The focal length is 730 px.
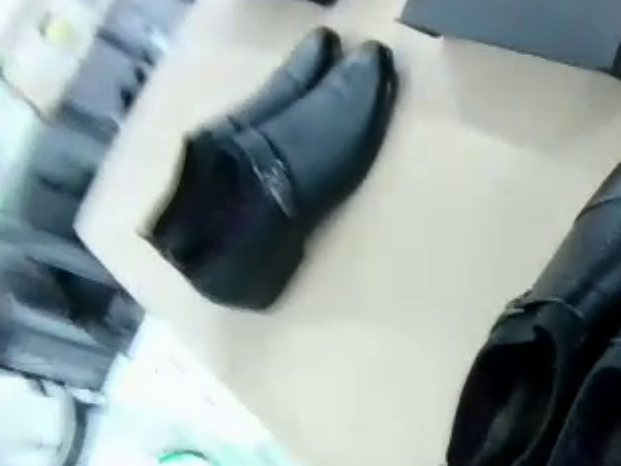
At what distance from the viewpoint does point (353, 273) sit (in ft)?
2.023

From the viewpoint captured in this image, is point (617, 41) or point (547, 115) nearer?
point (617, 41)

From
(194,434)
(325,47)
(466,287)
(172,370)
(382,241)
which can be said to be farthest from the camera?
(172,370)

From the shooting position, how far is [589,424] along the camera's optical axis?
0.333 m

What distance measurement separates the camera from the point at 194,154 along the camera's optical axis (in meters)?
0.662

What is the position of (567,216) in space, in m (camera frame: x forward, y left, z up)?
(0.491, -0.179, 0.013)

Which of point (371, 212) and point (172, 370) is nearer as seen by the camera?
point (371, 212)

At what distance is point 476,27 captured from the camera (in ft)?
1.725

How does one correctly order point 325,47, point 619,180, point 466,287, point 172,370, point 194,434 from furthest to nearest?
point 172,370
point 194,434
point 325,47
point 466,287
point 619,180

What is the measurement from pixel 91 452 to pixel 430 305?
533 mm

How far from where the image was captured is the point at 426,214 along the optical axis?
0.582 meters

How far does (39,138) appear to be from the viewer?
70.49 inches

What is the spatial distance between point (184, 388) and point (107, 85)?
121.4cm

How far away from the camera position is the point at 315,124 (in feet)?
2.084

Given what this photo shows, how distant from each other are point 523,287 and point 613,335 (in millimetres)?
134

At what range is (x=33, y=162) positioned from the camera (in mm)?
1805

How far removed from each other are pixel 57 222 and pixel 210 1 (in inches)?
42.53

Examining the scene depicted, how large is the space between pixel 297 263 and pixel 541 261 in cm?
23.7

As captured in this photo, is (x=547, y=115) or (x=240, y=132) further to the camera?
(x=240, y=132)

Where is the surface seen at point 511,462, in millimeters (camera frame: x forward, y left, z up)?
(362, -104, -121)

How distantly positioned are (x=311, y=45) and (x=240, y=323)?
27.8cm

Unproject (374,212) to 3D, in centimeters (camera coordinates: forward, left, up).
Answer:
(62.4, -5.4, 1.7)

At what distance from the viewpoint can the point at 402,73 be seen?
0.662 meters
